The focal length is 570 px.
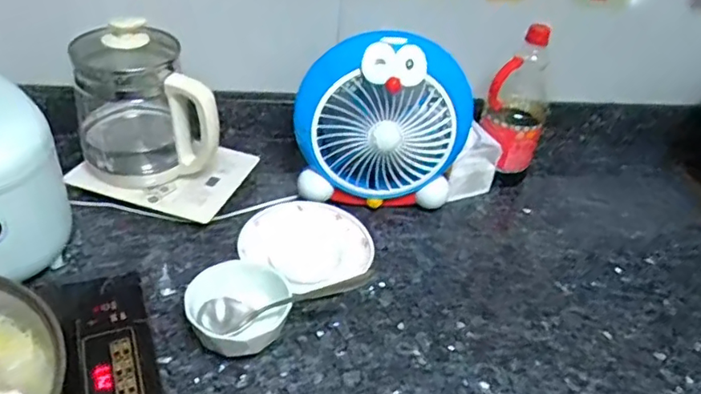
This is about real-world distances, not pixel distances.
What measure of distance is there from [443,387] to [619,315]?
27.7 centimetres

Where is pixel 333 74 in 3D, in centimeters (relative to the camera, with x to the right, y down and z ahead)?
(-2.3, -16.0, 75.1)

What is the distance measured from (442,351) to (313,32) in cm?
51.8

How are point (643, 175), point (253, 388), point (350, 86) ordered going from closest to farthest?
point (253, 388) < point (350, 86) < point (643, 175)

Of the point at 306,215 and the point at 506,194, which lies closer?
the point at 306,215

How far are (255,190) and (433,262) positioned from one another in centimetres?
28.8

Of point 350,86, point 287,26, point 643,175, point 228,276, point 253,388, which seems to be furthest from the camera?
point 643,175

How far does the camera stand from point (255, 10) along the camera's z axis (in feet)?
2.842

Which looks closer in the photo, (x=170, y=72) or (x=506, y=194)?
(x=170, y=72)

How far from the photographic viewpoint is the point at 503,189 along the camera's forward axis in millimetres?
918

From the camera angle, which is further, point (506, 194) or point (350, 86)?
point (506, 194)

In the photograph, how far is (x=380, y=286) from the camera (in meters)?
0.743

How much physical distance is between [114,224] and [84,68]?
0.684 feet

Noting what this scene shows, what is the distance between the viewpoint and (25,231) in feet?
2.040

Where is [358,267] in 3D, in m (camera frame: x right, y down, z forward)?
(0.010, 0.089, 0.728)

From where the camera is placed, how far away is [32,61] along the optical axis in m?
0.871

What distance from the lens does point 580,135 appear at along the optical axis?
1.073 m

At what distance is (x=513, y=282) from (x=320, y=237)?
26.8cm

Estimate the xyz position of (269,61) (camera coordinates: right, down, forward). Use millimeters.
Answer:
(-128, -216, 913)

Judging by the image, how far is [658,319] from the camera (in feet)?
2.412

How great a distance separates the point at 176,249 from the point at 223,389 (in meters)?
0.226

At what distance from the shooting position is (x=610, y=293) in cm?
76.7

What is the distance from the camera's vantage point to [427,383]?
63.5 centimetres
